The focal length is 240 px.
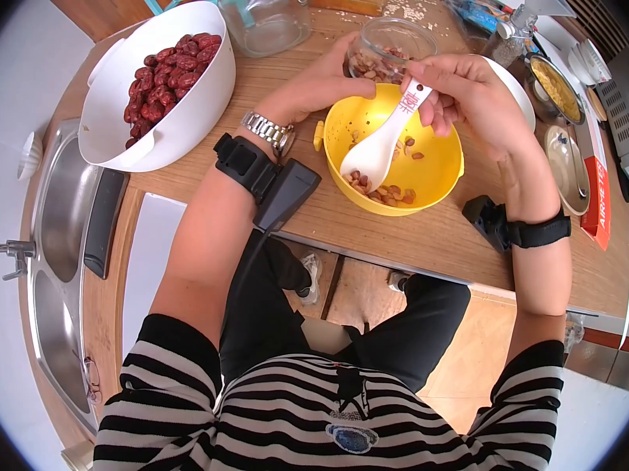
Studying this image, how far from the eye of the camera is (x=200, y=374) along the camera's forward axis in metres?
0.145

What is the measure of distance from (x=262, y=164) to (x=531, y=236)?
254 millimetres

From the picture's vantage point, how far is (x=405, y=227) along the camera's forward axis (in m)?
0.238

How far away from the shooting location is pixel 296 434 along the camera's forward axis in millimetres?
147

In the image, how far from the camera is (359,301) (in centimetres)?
96.7

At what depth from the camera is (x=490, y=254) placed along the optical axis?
0.744ft

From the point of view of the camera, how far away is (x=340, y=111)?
0.219 m

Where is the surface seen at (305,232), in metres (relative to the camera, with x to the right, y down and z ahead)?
(-0.009, -0.003, 0.242)

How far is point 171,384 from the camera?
124mm

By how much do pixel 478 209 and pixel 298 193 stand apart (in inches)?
6.90

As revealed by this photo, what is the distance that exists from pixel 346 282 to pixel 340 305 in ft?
0.338

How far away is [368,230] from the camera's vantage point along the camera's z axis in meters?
0.241

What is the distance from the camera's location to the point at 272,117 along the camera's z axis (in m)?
0.192

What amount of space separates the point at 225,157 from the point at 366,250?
0.160 meters

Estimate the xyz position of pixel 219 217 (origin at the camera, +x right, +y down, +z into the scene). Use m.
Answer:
(-0.082, -0.016, 0.199)

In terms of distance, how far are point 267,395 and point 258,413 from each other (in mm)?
24

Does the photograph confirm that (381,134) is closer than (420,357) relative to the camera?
Yes

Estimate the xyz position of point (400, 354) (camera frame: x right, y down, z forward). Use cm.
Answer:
(16.9, 23.5, 41.4)

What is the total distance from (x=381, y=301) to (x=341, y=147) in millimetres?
844
